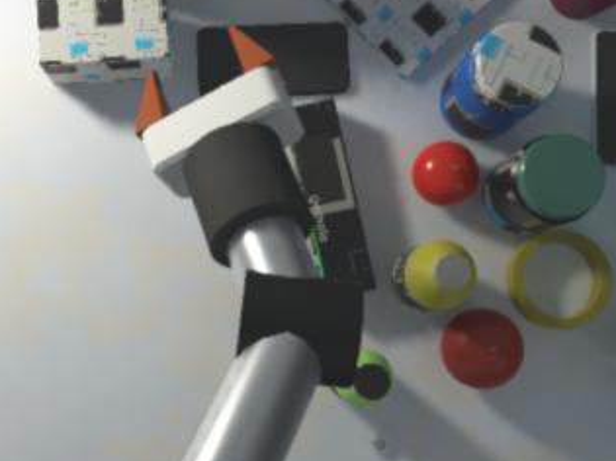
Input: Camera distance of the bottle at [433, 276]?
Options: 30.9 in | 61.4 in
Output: 30.9 in
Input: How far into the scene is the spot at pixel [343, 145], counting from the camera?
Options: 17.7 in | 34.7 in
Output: 34.7 in
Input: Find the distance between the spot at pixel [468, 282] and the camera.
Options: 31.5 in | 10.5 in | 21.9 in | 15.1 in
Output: 31.5 in
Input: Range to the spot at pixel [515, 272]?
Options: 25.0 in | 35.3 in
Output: 35.3 in
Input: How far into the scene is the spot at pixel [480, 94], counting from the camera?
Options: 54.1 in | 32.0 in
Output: 32.0 in
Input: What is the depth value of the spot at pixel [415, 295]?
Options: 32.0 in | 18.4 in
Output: 32.0 in
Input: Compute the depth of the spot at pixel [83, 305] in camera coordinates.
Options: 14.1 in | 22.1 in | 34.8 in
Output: 34.8 in
